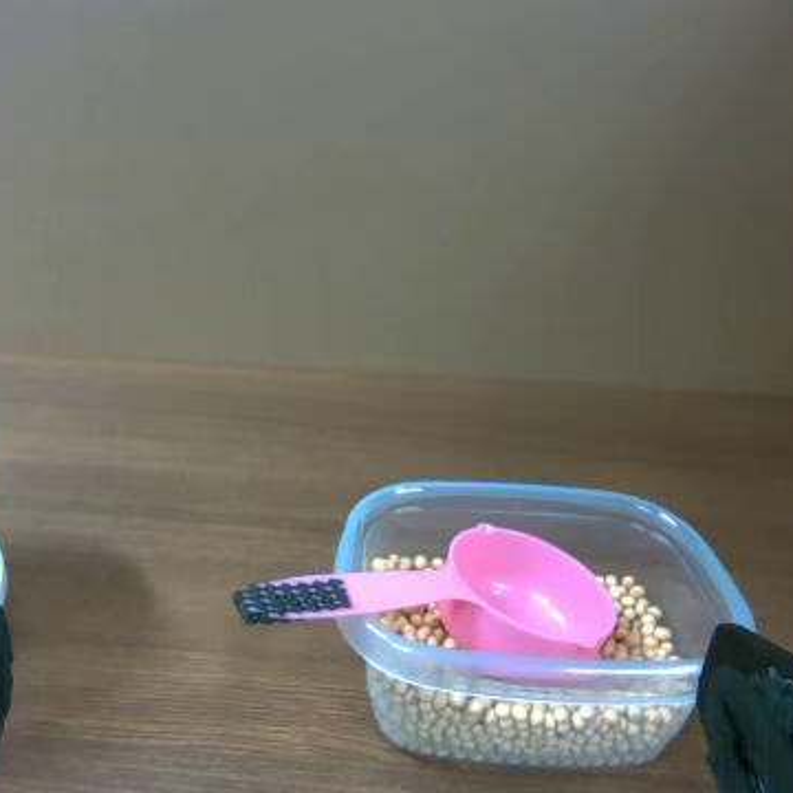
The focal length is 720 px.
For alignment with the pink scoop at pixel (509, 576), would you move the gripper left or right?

right

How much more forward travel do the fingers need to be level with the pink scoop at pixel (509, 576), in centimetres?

19.2

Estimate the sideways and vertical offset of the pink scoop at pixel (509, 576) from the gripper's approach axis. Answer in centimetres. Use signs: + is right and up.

[6.8, -14.0]

